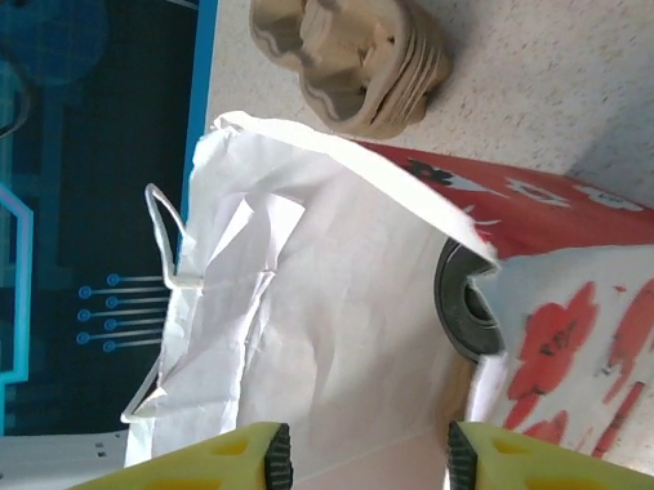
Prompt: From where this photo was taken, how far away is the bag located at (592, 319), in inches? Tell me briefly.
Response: Estimated at 5.9 inches.

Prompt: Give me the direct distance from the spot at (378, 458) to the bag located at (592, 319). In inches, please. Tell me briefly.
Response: roughly 8.8 inches

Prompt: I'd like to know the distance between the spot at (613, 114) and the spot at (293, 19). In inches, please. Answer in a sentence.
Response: That's roughly 12.2 inches.

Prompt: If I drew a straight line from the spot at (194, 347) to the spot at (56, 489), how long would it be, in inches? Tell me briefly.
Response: About 13.1 inches apart.

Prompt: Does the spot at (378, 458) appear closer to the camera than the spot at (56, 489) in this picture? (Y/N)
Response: Y.

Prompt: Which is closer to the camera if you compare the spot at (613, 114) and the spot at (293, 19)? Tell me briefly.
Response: Closer: the spot at (613, 114)

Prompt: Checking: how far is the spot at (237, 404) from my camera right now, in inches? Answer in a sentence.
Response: That's 10.0 inches.

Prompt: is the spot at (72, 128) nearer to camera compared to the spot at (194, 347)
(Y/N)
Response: N.

